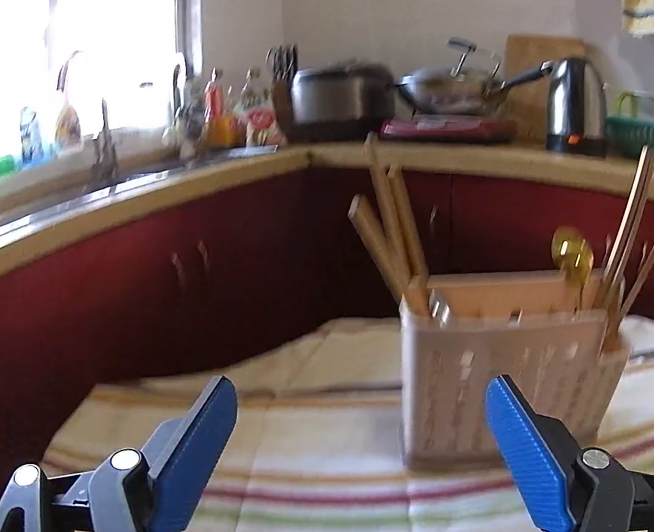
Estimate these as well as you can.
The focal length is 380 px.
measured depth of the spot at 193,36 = 1217 millimeters
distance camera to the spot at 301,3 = 1403 millimeters
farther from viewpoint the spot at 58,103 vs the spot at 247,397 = The spot at 58,103
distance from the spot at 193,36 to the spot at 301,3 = 518 millimeters
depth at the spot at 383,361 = 449 millimeters
